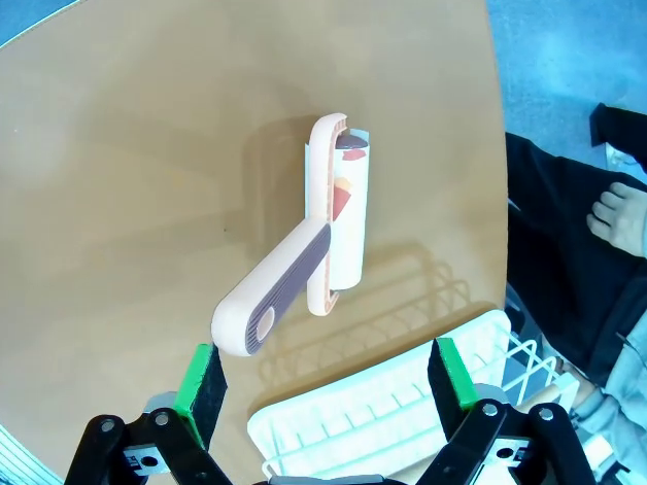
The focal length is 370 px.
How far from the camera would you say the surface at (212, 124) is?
Around 23.3 centimeters.
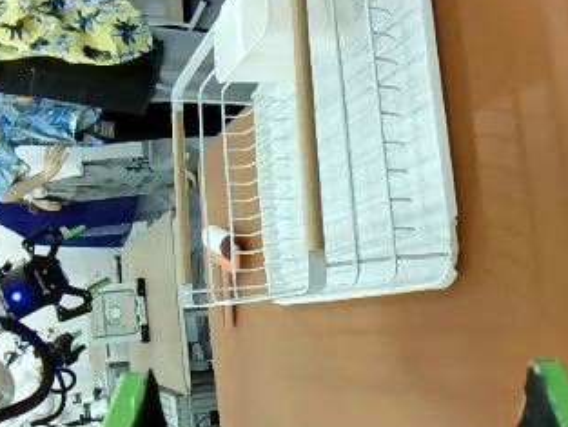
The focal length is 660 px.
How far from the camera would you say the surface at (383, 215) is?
Around 66.5 centimeters.
